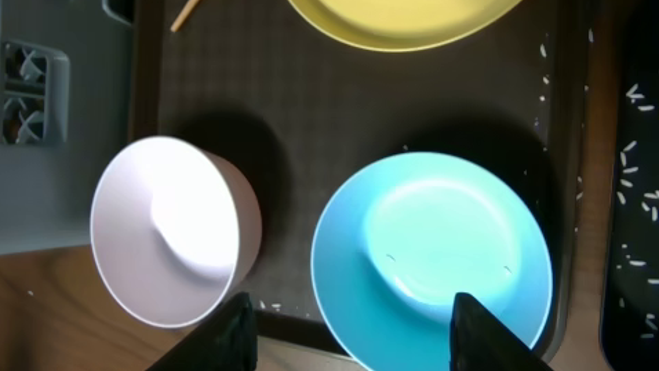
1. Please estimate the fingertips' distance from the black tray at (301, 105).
21.6cm
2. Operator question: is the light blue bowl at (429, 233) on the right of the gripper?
yes
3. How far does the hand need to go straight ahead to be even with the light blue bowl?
15.2cm
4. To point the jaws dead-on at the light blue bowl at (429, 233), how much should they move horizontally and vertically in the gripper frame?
right 4.7cm, down 7.4cm
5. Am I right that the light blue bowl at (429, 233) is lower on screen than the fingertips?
no
